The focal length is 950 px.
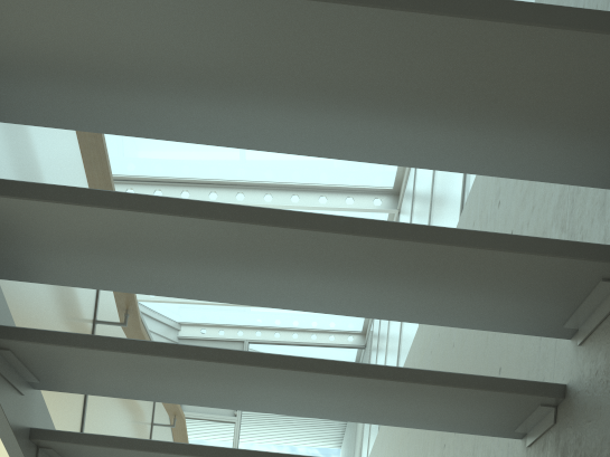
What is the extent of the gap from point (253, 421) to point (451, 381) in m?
13.2

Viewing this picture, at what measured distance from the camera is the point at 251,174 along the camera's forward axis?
11.1m

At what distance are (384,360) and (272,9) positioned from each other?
30.0 feet

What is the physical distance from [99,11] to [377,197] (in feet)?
31.2

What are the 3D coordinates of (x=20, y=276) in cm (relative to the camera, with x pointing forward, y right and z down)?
(256, -72, 12)

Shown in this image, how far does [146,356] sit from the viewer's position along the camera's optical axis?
2533 mm

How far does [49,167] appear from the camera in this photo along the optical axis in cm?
321

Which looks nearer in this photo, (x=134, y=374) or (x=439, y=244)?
(x=439, y=244)

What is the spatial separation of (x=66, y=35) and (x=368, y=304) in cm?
94

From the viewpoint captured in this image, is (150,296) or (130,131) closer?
(130,131)

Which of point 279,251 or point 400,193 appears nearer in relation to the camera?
point 279,251

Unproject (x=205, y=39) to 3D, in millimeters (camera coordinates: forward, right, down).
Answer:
(1879, -171, -303)

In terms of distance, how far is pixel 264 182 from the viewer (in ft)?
36.9

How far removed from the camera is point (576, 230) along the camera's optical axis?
8.83 feet

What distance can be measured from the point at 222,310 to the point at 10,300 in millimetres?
12534

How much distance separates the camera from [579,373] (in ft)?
7.85

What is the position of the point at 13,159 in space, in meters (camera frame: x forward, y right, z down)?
(2.87, -0.79, -0.17)

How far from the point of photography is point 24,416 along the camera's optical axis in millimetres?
2860

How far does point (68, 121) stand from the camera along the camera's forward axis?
7.14 ft

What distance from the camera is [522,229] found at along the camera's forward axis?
11.5ft

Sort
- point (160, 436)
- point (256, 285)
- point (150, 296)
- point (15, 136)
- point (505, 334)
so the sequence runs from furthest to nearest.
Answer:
point (150, 296) > point (160, 436) > point (505, 334) > point (15, 136) > point (256, 285)

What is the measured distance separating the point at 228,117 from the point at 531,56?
606mm

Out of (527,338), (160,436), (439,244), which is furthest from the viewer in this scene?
(160,436)
